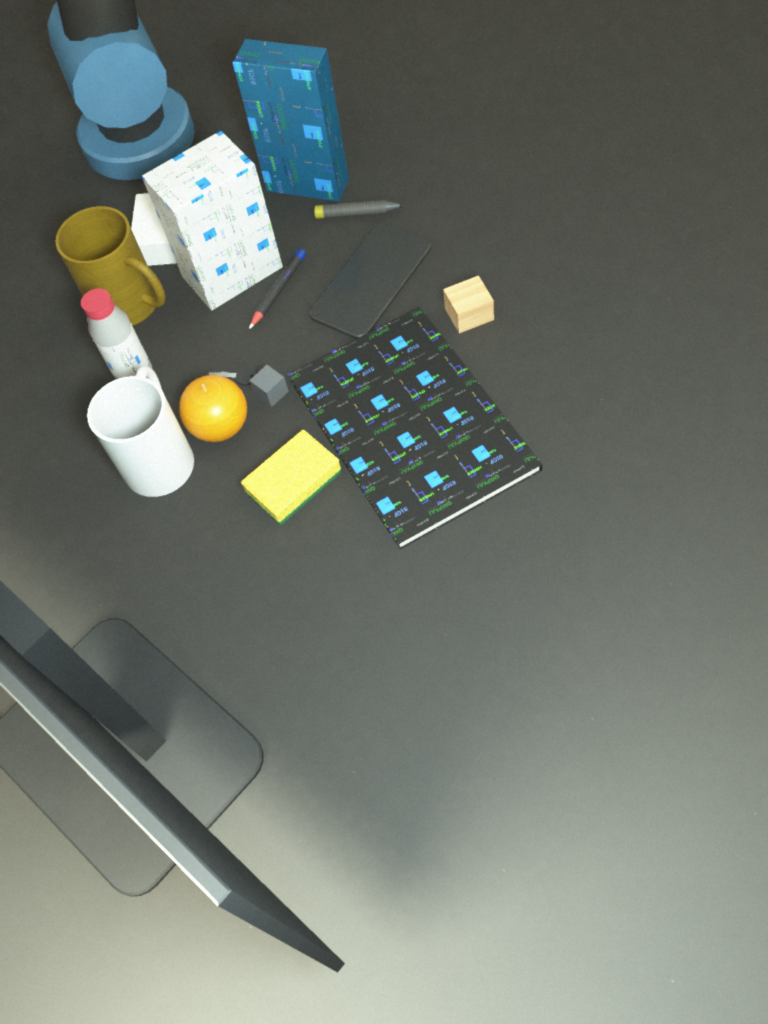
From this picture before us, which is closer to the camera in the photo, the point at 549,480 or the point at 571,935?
the point at 571,935

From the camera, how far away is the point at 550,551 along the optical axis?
97.4 centimetres

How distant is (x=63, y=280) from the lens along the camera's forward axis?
1203 millimetres

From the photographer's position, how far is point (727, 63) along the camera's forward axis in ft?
4.149

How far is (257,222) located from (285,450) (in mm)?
264

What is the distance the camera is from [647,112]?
1.238 metres

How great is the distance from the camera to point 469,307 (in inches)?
42.65

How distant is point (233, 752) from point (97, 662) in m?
0.162

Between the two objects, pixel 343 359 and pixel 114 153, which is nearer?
pixel 343 359

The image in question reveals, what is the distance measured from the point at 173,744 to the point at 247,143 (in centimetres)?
76.7

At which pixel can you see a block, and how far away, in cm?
(269, 385), 106.8 cm

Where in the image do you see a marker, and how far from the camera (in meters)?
[278,286], 1.151 meters

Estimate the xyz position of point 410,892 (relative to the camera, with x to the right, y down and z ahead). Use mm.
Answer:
(22, 314, 841)

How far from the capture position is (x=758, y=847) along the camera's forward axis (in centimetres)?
83.1

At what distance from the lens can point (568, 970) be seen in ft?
2.630

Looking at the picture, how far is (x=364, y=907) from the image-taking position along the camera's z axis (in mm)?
839

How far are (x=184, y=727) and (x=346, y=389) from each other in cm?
38.4

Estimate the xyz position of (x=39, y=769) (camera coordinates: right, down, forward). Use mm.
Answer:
(-308, 230, 912)

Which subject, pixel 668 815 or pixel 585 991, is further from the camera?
pixel 668 815
